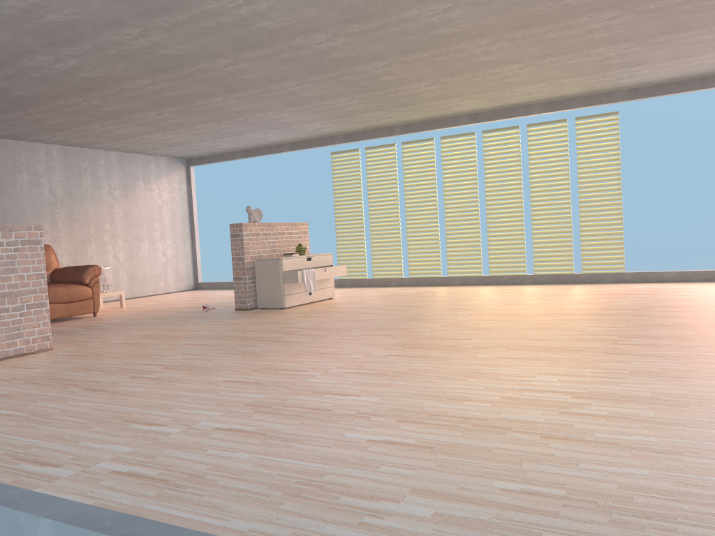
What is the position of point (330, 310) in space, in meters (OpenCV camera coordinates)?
(-0.30, 0.48, 6.97)

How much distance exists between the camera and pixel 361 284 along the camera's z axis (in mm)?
9988

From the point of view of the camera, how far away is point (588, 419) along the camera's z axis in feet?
8.18

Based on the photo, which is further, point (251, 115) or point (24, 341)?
point (251, 115)

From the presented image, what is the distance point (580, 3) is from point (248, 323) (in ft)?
13.4

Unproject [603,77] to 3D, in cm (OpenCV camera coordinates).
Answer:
(285, -220, 716)

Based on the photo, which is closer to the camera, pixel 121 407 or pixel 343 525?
pixel 343 525

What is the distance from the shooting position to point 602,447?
2.18 m

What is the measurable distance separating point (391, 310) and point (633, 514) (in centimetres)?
497

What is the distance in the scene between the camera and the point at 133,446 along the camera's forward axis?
98.6 inches

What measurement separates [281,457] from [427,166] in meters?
7.50

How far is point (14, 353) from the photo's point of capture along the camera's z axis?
4945 mm

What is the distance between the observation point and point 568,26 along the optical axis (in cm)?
524

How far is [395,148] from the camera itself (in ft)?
31.4

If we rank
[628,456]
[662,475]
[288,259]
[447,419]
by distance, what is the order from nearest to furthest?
1. [662,475]
2. [628,456]
3. [447,419]
4. [288,259]

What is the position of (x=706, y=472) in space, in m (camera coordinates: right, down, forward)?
(1.08, 0.63, 1.91)

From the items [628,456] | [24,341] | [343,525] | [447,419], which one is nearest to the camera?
[343,525]

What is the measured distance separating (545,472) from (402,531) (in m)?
0.59

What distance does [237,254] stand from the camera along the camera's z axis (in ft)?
24.5

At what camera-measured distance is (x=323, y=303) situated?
7.80 meters

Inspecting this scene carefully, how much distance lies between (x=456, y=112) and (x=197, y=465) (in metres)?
7.36

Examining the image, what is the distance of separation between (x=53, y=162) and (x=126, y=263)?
1988mm

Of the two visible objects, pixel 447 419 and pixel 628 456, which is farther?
pixel 447 419
